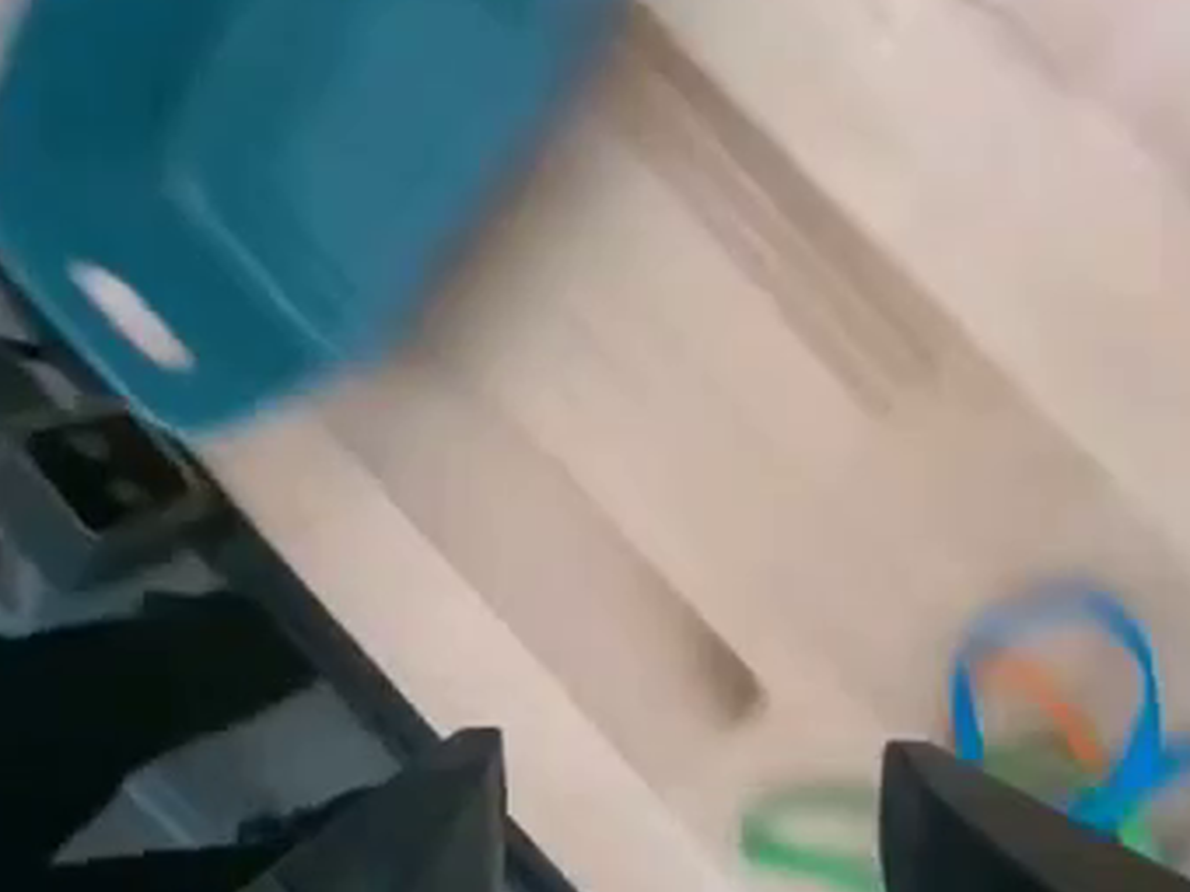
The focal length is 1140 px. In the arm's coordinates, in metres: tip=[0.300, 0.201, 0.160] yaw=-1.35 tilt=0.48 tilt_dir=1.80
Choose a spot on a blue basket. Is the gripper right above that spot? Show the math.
Blue basket: pixel (278, 106)
Spot straight below the gripper: (993, 429)
Offset right in the picture: about -0.187 m
Offset up in the picture: about 0.068 m
Picture right, in the arm's axes = (cos(yaw), sin(yaw)) = (cos(-1.35), sin(-1.35)) = (0.219, -0.976)
Picture up, in the arm's axes = (-sin(yaw), cos(yaw)) = (0.976, 0.219)
Move = offset right * picture right + offset up * picture up = -0.187 * (0.219, -0.976) + 0.068 * (0.976, 0.219) = (0.025, 0.197) m
Target = tip + move = (0.300, 0.201) + (0.025, 0.197) = (0.325, 0.398) m
Distance to move = sqrt(0.025^2 + 0.197^2) = 0.199 m
Lined up (within 0.02 m)? 0.199 >= 0.02, so no
